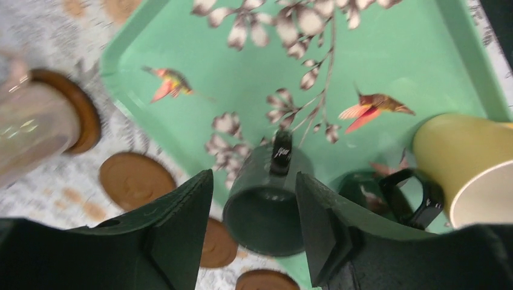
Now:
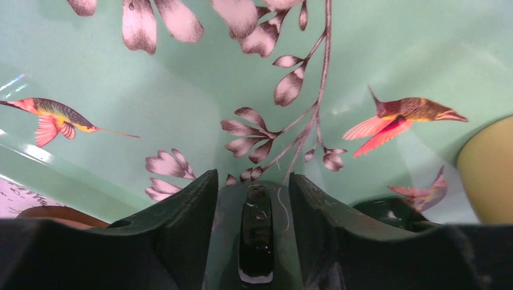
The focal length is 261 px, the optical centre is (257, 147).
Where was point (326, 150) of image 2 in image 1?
[327, 125]
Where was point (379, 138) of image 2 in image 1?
[360, 121]
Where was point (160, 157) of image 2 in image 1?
[223, 117]
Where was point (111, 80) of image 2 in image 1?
[213, 62]
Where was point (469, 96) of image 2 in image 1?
[413, 97]
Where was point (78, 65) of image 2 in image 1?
[199, 52]
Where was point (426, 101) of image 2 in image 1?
[388, 97]
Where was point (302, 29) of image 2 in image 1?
[319, 47]
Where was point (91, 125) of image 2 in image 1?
[190, 89]
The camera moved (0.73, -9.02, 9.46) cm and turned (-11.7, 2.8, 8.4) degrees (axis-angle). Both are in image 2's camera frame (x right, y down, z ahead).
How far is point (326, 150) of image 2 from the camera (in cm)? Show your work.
Match in image 1: (327, 125)
Lens distortion: small
With the camera's turn undone = (327, 125) rotated by (11.7, -2.8, -8.4) degrees = (308, 61)
Parallax in y = 61 - 150 = -89 px
Pixels from centre = 61 - 147 = -86 px
Depth = (focal length * move down - pixels from centre * move ahead) / parallax = (261 * (-9.02) - (-86) * 9.46) / (-89) = (-2354.22 - (-813.56)) / (-89) = -1540.66 / (-89) = 17.3 cm
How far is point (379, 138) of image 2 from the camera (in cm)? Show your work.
Match in image 1: (360, 121)
Lens distortion: small
With the camera's turn undone = (360, 121) rotated by (11.7, -2.8, -8.4) degrees = (341, 52)
Parallax in y = 52 - 138 = -86 px
Pixels from centre = 52 - 147 = -95 px
Depth = (focal length * move down - pixels from centre * move ahead) / parallax = (261 * (-9.02) - (-95) * 9.46) / (-86) = (-2354.22 - (-898.7)) / (-86) = -1455.52 / (-86) = 16.9 cm
